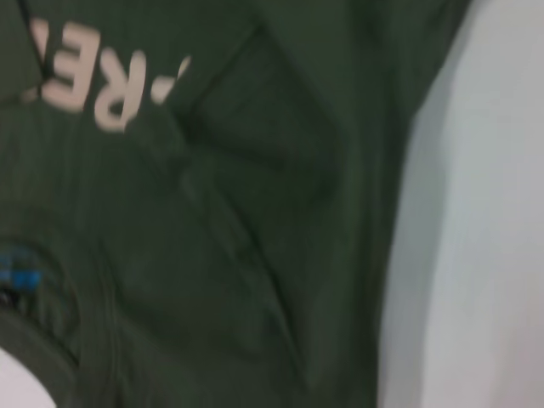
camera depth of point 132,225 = 0.320 m.
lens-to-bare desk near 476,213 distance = 0.266 m.
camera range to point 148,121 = 0.325 m.
